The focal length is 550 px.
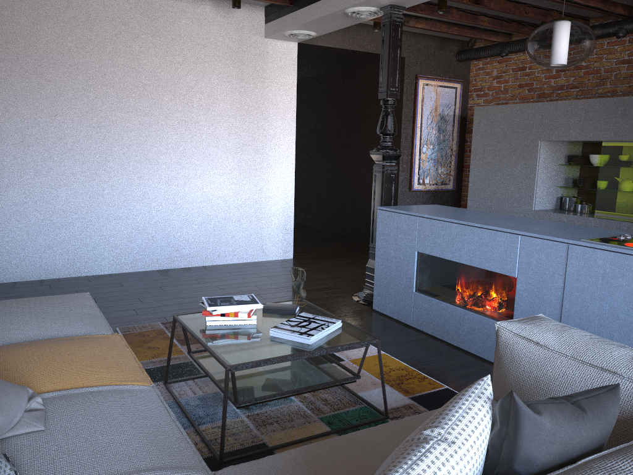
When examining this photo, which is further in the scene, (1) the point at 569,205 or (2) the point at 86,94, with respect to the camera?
(1) the point at 569,205

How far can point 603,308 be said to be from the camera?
2707 millimetres

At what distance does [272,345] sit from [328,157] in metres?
6.30

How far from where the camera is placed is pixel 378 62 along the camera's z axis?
720 centimetres

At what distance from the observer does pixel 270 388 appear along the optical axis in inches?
97.5

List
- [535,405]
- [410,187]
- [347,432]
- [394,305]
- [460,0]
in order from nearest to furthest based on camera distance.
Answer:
[535,405], [347,432], [394,305], [460,0], [410,187]

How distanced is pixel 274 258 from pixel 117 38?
277 cm

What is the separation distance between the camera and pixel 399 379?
10.1 feet

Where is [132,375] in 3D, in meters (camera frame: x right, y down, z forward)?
(-0.72, 0.53, 2.15)

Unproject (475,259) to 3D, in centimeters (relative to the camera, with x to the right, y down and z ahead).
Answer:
(99, 11, 342)

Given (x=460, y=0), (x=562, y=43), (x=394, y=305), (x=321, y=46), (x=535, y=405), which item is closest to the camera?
(x=535, y=405)

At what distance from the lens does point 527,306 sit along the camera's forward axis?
3.11 meters

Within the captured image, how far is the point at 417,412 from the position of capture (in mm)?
2692

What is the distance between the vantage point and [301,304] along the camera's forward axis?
307 cm

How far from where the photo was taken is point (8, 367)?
2.09m

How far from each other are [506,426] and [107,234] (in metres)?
4.85

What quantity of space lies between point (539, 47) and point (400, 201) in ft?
13.7

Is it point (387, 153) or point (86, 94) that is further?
point (86, 94)

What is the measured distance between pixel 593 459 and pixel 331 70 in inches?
298

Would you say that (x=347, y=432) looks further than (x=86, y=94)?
No

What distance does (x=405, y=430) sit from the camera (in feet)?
5.79

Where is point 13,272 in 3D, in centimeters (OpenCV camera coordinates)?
(-275, 28, 497)

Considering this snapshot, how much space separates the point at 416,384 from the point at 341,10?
10.3 feet
